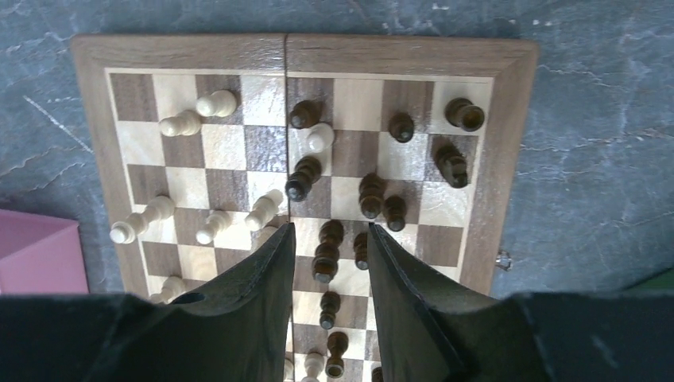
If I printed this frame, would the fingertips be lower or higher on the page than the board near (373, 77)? Lower.
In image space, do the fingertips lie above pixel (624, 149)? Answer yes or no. No.
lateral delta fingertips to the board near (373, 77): 2.5 centimetres to the right.
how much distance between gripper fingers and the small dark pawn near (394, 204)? 8.2 centimetres.
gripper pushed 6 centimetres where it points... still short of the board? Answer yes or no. Yes.
